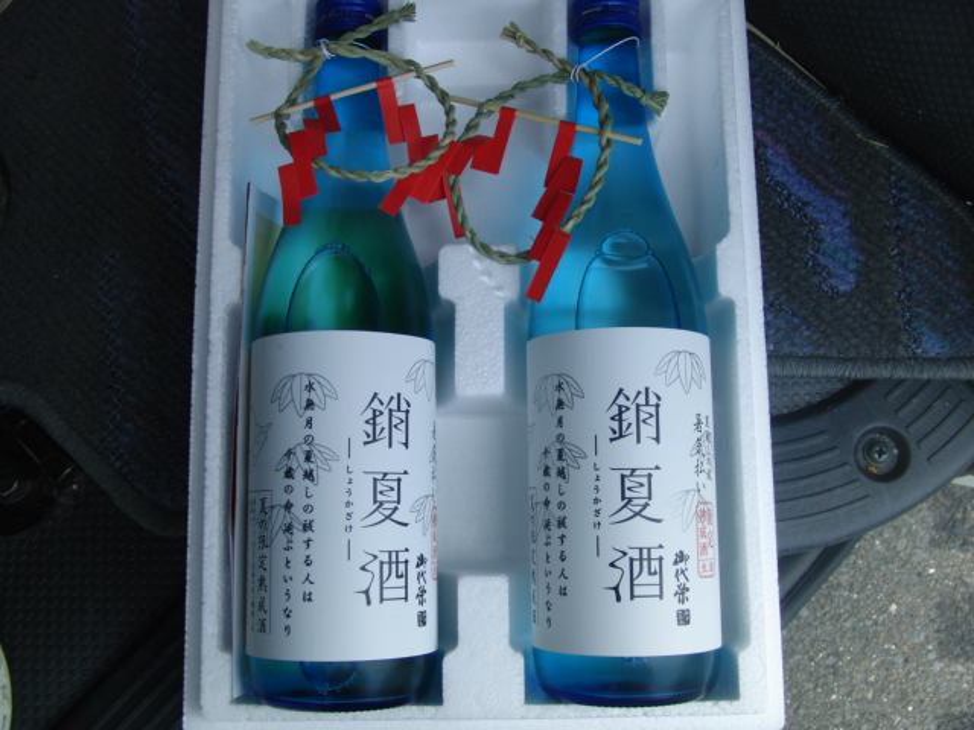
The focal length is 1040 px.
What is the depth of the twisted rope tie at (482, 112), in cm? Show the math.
Opposite edges: (247, 42), (595, 201)
True size ≈ 15.3 cm
Size in pixels = √((595 - 247)² + (201 - 42)²) = 383 px
Distance from the camera = focal length × true size / size in pixels = 1040 × 15.3 / 383 = 41.5 cm
